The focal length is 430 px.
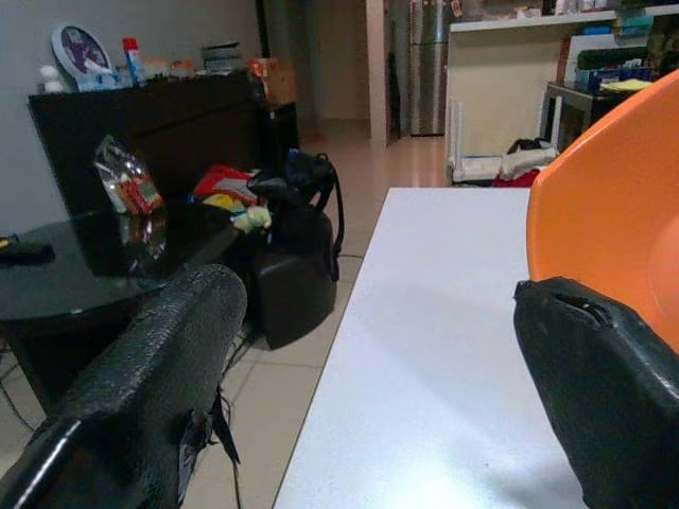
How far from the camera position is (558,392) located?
0.082 m

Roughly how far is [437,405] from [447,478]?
0.157 feet

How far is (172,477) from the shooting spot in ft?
0.213

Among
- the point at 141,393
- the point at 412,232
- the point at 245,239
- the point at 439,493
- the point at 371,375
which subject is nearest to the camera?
the point at 141,393

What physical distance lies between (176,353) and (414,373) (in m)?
0.244

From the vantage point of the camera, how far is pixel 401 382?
0.930ft

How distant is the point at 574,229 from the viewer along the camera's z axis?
0.624ft

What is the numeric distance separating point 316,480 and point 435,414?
8.0 cm

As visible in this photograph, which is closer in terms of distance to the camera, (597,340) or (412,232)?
(597,340)

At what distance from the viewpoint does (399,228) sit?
0.523 meters

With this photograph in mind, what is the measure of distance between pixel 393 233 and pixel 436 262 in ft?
0.285

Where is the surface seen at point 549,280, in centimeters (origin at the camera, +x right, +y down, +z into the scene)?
(4.4, 0.5, 9.3)

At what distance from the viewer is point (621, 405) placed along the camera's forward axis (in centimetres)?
6.6

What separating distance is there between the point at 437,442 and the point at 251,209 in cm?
108.9

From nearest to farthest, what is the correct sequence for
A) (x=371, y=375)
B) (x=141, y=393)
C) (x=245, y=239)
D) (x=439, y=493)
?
1. (x=141, y=393)
2. (x=439, y=493)
3. (x=371, y=375)
4. (x=245, y=239)

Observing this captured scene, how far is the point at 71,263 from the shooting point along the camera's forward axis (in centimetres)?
106.6

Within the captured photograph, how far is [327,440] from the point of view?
9.69 inches

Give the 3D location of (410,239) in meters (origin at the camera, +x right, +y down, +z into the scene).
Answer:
(0.074, -0.019, 0.495)

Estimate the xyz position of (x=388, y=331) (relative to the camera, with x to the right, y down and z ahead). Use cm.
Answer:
(3.4, 5.9, 33.6)

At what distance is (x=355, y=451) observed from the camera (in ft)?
0.785

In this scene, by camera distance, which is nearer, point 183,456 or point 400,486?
point 183,456

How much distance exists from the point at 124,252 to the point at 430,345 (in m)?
1.015
